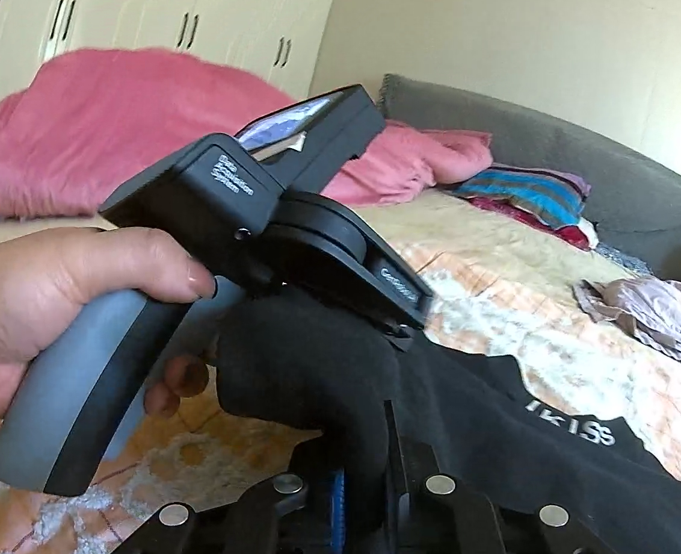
Straight-line distance, point (624, 285) to point (97, 93)? Answer in m. Roughly is fine.
=> Roughly 1.03 meters.
Straight-line distance, point (359, 438) to point (165, 57)? Answer in m. Roughly is fine.
=> Roughly 0.71 meters.
Straight-line distance, point (616, 212) to point (561, 244)? Answer in m. Roughly is fine.
=> Roughly 0.63 meters.
For this image, is point (165, 57) less than 1 meter away from the camera?
=> Yep
point (616, 212) further than 3 meters from cam
=> Nope
